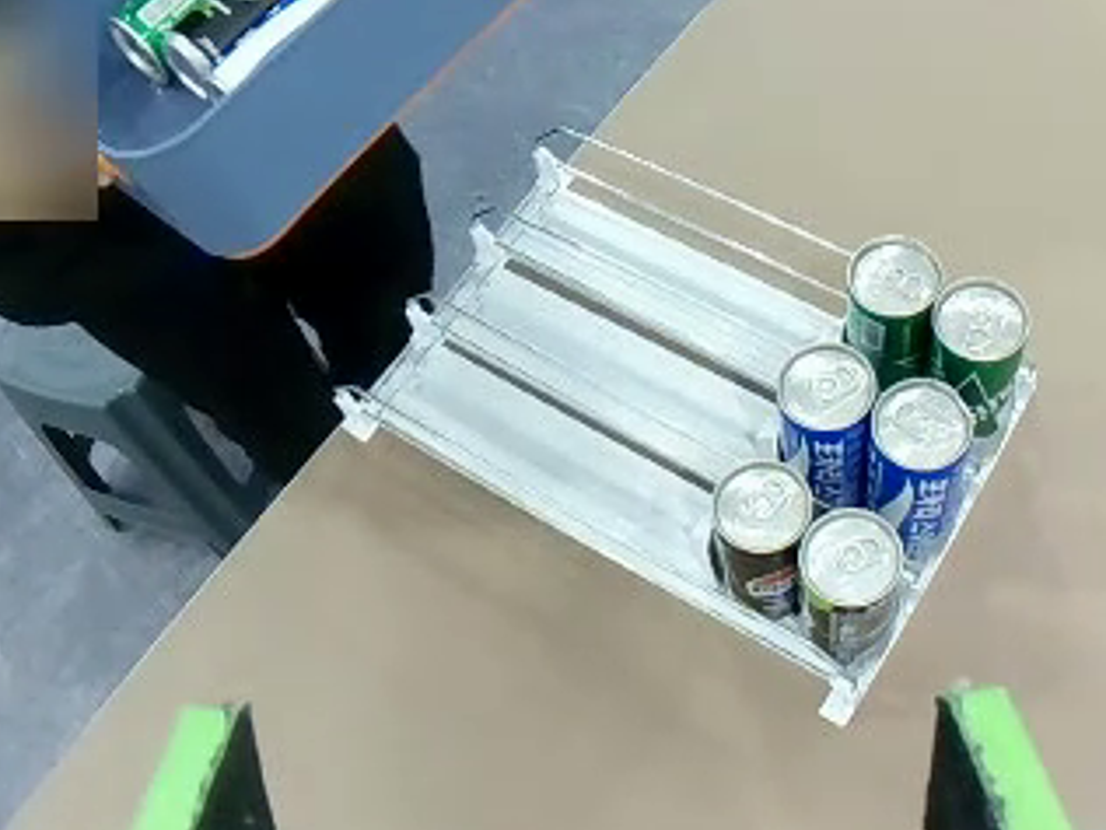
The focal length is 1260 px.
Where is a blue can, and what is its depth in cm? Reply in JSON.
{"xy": [918, 443], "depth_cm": 61.5}
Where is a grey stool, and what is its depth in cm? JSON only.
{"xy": [71, 386], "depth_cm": 147.1}
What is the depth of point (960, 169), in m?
0.864
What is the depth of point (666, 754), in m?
0.692
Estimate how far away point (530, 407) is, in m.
0.815
